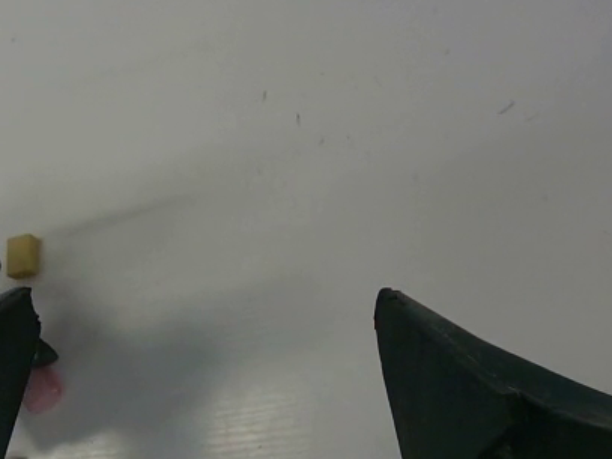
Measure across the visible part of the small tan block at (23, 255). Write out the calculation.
Physical size ≈ 3.5 cm
Edge pixels: (23, 235), (23, 277)
Apparent size = 277 - 235 = 42 px
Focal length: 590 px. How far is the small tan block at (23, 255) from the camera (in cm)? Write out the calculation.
Distance from the camera = focal length × physical size / apparent size = 590 × 3.5 / 42 = 49.2 cm
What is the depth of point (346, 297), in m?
0.394
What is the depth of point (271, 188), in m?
0.440
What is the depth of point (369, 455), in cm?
35.6
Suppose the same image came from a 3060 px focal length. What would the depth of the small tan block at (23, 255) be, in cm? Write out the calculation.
Distance from the camera = focal length × physical size / apparent size = 3060 × 3.5 / 42 = 255.0 cm
